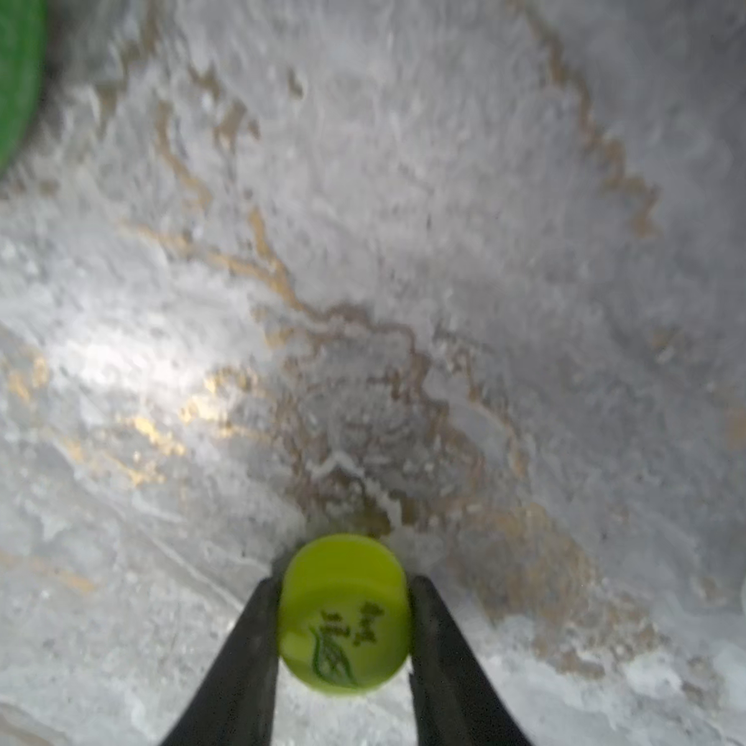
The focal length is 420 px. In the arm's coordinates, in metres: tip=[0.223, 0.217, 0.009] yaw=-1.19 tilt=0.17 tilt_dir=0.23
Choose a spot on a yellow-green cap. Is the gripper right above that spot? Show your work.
Yellow-green cap: at (343, 628)
Where the gripper would land: (350, 603)
Gap right in the image ≈ -0.001 m
Gap up in the image ≈ 0.007 m, after correcting for the viewing angle (in raw pixels, the point is below the landing spot)
Image right, in the arm's axes = (cos(yaw), sin(yaw)) = (cos(-1.19), sin(-1.19)) = (0.372, -0.928)
Image up, in the arm's axes = (-sin(yaw), cos(yaw)) = (0.928, 0.372)
Move = gap right × image right + gap up × image up = -0.001 × (0.372, -0.928) + 0.007 × (0.928, 0.372) = (0.006, 0.004) m
Goal = tip + move = (0.223, 0.217) + (0.006, 0.004) = (0.229, 0.221) m
Distance to move = √(0.006² + 0.004²) = 0.007 m
Lined up (within 0.02 m)? 0.007 < 0.02, so yes
